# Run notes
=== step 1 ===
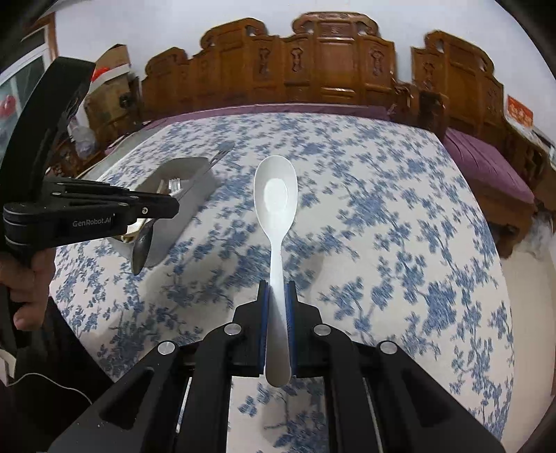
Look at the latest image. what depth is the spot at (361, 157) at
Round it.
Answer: The picture puts the spot at (361, 157) at a depth of 16 inches.
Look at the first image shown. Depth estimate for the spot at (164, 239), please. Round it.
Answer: From where the picture was taken, the spot at (164, 239) is about 11 inches away.
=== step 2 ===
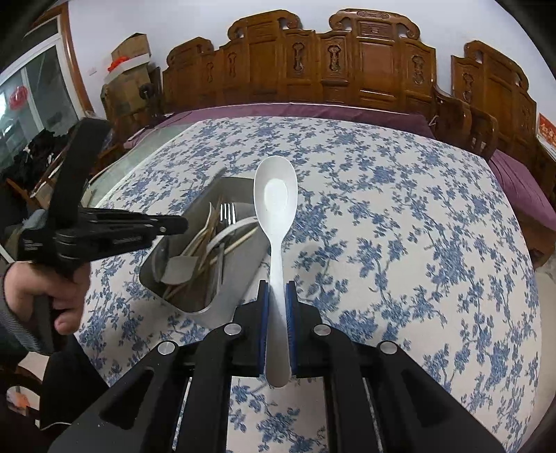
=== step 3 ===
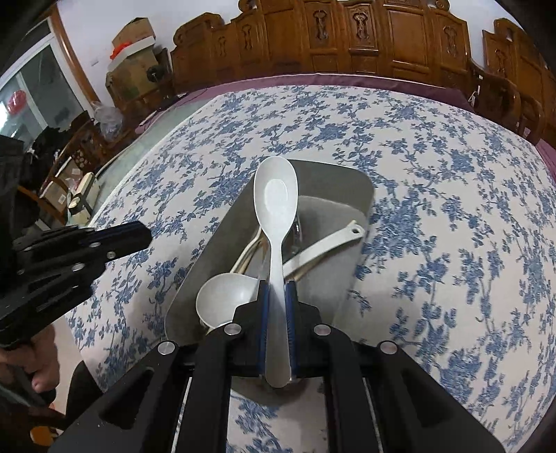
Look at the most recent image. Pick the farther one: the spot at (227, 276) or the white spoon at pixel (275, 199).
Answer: Between the spot at (227, 276) and the white spoon at pixel (275, 199), the greater distance from the camera belongs to the spot at (227, 276).
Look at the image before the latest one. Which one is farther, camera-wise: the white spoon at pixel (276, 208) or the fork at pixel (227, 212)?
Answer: Comparing the fork at pixel (227, 212) and the white spoon at pixel (276, 208), the more distant object is the fork.
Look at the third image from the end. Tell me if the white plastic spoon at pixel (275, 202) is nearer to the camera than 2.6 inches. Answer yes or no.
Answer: No.
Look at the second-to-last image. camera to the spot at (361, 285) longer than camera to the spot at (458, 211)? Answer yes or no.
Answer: No.
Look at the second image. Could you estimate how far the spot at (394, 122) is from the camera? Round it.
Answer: The scene depth at the spot at (394, 122) is 32 inches.
